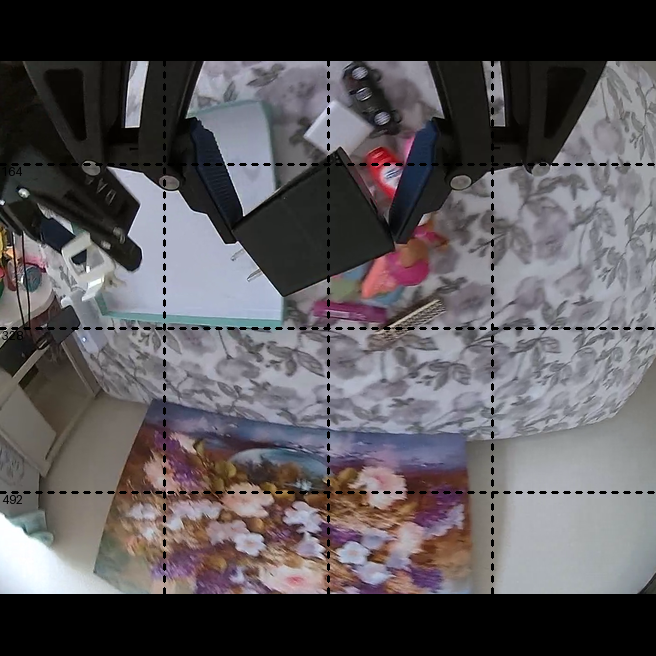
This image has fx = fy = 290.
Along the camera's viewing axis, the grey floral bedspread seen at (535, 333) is 317 mm out.
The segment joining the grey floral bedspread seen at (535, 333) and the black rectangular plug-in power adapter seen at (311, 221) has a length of 367 mm.
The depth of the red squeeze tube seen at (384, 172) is 213 mm.
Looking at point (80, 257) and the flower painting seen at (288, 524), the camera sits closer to point (80, 257).
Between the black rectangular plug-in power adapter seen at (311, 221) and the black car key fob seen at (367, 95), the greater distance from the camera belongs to the black car key fob.
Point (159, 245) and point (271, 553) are 448 mm apart.
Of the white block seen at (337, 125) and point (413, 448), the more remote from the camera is point (413, 448).
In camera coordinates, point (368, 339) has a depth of 344 mm.
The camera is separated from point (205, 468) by 406 mm.
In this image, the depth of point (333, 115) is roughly 186 mm.
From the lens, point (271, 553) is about 315 mm away.
